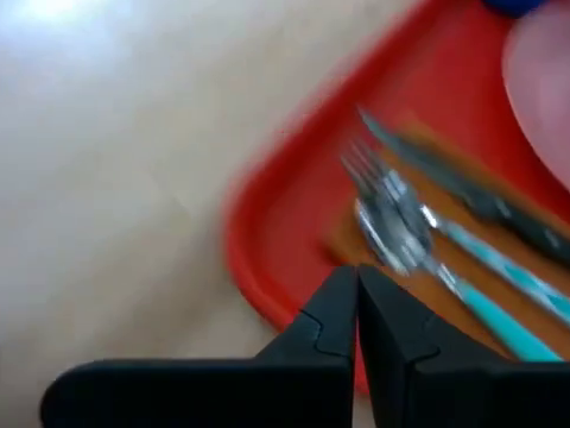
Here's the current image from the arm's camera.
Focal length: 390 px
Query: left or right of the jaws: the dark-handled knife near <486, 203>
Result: Right
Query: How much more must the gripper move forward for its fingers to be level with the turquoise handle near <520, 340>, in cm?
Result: 10.4 cm
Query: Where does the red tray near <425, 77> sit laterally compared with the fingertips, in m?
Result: Right 0.080 m
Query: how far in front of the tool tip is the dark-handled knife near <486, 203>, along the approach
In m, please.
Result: 0.168 m
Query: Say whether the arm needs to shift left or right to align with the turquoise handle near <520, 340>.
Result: Right
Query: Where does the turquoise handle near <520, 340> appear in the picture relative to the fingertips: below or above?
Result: Below
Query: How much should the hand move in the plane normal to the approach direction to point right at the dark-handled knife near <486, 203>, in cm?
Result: Right 10.6 cm, down 3.0 cm
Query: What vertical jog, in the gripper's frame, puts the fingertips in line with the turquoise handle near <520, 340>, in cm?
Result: Down 10.0 cm
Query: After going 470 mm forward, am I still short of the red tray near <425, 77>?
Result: No
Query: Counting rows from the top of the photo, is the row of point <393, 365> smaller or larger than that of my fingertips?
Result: Larger
